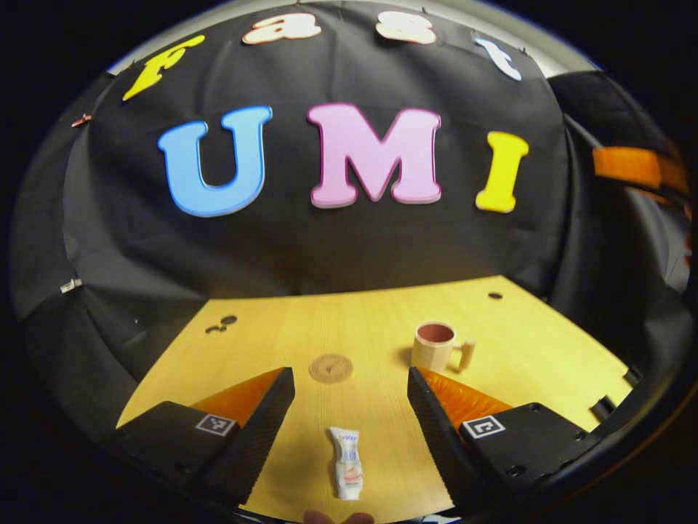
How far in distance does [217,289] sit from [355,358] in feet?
1.729

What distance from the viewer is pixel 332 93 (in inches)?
17.87

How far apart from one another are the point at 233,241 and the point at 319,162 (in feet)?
1.134

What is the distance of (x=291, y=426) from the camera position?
11.40 inches

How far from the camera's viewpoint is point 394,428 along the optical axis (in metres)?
0.284

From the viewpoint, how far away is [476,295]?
0.743 m

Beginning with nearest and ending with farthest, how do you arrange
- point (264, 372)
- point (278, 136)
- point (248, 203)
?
point (264, 372)
point (278, 136)
point (248, 203)

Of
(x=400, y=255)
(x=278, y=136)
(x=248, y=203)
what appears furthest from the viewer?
(x=400, y=255)

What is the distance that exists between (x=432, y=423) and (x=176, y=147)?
0.780 m

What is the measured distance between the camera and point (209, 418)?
0.206 ft

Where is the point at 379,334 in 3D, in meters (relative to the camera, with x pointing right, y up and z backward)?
(0.077, -0.211, -0.569)

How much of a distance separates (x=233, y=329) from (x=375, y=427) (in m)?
0.483

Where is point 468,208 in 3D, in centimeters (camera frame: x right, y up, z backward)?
(37.0, 19.1, -63.9)

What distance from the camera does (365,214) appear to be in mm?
620

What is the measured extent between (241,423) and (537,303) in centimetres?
95.1

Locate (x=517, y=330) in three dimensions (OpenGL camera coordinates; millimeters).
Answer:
(485, -220, -517)

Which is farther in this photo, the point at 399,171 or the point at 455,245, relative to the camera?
the point at 455,245

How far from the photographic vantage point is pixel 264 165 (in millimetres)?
518

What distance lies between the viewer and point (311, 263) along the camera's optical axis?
2.277ft

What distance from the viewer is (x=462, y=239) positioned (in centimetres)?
68.8

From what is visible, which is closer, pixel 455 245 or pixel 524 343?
pixel 524 343

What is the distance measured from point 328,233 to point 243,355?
16.69 inches
